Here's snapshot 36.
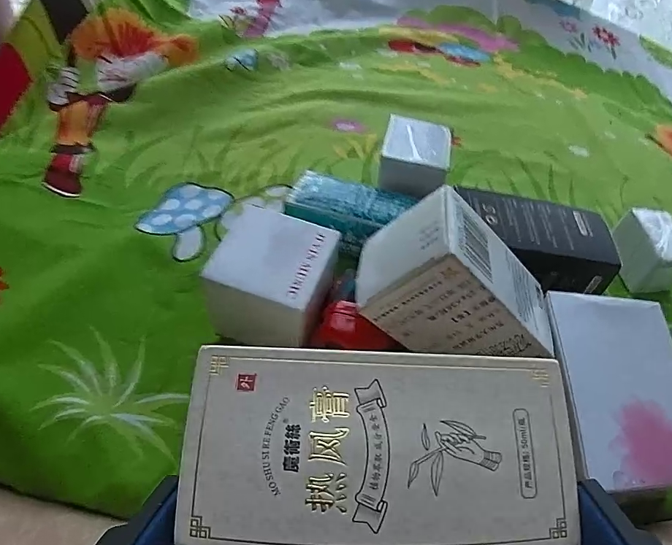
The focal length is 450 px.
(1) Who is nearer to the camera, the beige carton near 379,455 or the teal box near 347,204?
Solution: The beige carton, I think.
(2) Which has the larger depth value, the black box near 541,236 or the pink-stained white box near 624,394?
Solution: The black box is the more distant one.
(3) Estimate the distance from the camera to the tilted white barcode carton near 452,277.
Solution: The camera is 5.3in from the tilted white barcode carton near 452,277.
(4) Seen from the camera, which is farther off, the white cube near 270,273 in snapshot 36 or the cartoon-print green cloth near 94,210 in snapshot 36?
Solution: The cartoon-print green cloth is the farther one.
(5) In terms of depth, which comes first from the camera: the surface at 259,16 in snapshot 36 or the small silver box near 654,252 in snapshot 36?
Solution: The small silver box near 654,252 in snapshot 36, I think.
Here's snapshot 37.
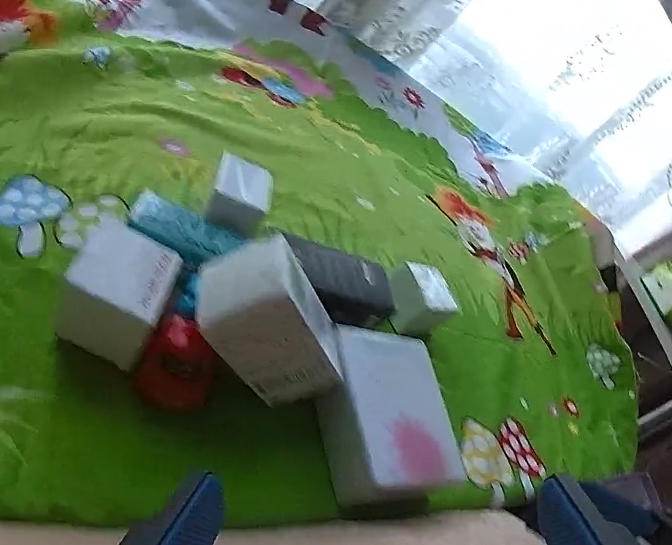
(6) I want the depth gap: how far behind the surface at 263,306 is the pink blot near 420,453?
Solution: Approximately 1.5in.
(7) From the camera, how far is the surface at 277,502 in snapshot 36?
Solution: It's roughly 3.5in from the lens.
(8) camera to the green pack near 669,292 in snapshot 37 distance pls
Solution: The camera is 27.0in from the green pack near 669,292 in snapshot 37.
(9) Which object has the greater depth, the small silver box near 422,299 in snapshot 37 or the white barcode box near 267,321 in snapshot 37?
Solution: Looks like the small silver box.
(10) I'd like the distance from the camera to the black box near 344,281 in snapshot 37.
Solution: The black box near 344,281 in snapshot 37 sits about 10.1in away.
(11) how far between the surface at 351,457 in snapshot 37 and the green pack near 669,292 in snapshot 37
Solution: Straight line: 31.2in.
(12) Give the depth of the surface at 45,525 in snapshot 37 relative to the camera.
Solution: Estimated at 4.8in.
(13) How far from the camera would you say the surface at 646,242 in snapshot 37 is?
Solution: Depth: 38.4in.
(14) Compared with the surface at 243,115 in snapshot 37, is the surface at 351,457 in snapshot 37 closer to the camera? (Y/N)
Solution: Y
